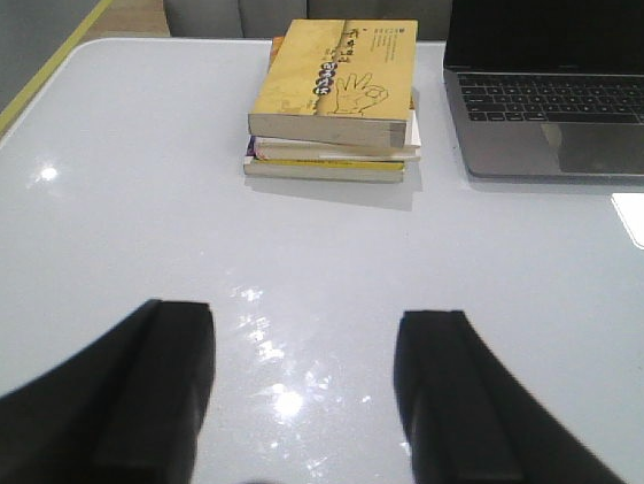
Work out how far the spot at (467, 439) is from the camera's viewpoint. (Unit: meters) 0.080
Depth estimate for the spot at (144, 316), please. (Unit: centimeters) 10.6
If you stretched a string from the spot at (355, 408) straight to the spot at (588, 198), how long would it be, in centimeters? 30.5
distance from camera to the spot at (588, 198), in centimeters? 51.9
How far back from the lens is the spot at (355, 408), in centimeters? 36.9
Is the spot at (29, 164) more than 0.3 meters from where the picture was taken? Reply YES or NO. YES.
